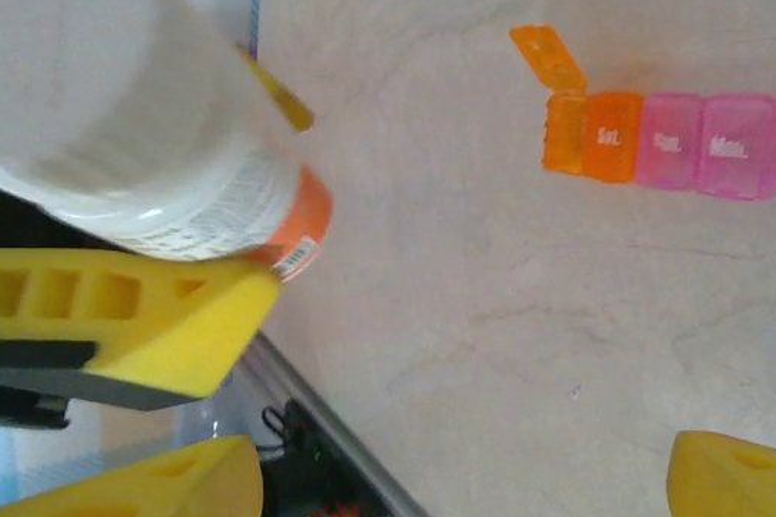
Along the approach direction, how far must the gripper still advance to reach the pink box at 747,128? 5.9 in in the pointing direction.
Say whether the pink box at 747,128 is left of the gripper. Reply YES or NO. NO.
